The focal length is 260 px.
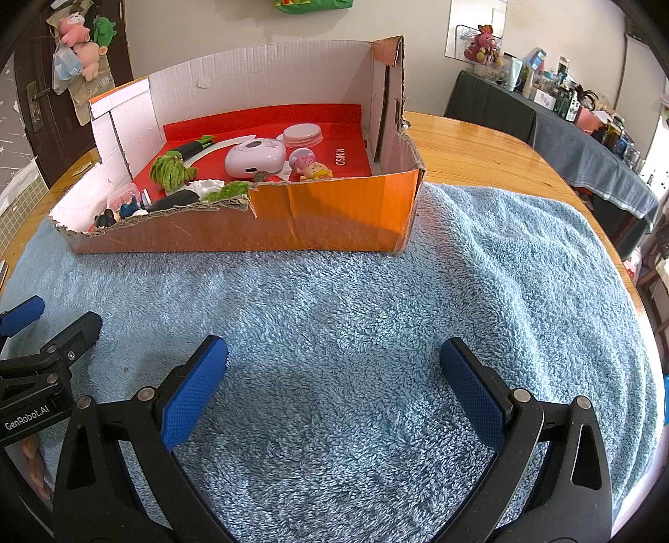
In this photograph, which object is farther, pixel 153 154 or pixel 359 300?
pixel 153 154

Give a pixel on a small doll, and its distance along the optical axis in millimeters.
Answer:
(315, 171), 157 millimeters

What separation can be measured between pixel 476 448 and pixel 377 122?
0.794ft

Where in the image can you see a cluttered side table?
(586, 138)

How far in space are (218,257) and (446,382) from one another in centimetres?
13.7

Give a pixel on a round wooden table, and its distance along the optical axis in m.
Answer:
(481, 150), 0.269 m

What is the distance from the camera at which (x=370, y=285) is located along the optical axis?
129 millimetres

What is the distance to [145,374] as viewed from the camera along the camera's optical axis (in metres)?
0.095

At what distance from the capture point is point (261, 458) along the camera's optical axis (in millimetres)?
77

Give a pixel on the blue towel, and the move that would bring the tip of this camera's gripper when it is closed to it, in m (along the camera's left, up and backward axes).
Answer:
[377, 313], offset (-0.020, 0.015, 0.010)

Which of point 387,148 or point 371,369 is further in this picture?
point 387,148

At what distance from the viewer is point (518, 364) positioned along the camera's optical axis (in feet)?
0.300

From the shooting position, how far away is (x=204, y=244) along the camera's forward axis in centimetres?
13.3

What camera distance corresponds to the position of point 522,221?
0.559 ft

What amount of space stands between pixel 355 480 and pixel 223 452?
0.053 m

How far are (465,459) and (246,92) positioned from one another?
0.354 meters

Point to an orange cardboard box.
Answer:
(335, 217)

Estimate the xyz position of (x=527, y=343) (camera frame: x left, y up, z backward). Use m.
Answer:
(-0.097, -0.038, -0.097)

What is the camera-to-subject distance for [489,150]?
0.272 metres

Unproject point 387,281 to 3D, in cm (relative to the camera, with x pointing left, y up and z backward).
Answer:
(-2.9, -0.7, -13.1)

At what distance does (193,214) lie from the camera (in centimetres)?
9.9

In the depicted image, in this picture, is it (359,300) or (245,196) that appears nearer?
(245,196)
